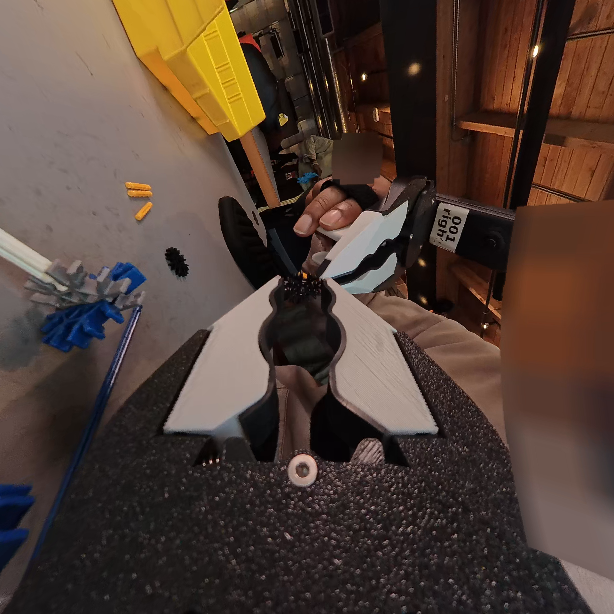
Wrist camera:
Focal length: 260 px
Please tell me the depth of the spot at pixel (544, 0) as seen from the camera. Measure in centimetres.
204.3 cm.
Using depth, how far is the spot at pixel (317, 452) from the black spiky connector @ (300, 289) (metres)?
The distance is about 0.194 m.
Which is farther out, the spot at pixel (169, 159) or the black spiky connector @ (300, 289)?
My answer is the spot at pixel (169, 159).
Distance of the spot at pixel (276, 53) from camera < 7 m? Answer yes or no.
yes
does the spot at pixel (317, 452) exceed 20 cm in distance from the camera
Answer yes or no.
yes
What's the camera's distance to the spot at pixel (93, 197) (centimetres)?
14.1 cm or so.
